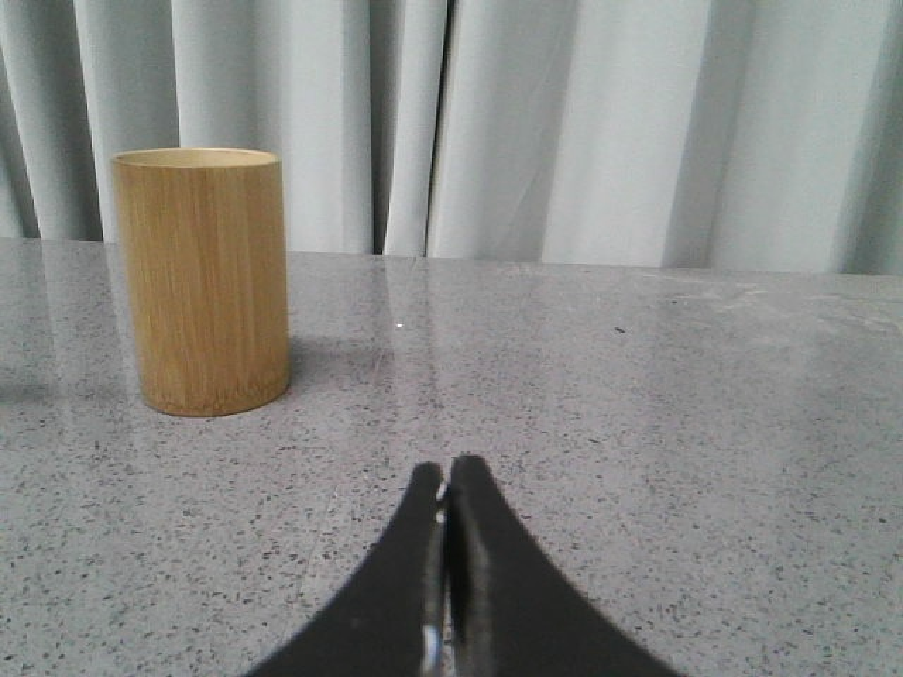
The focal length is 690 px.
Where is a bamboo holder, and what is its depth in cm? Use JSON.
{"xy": [205, 279], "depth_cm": 33.6}
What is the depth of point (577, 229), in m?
0.712
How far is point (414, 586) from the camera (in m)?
0.077
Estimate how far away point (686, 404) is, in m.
0.400
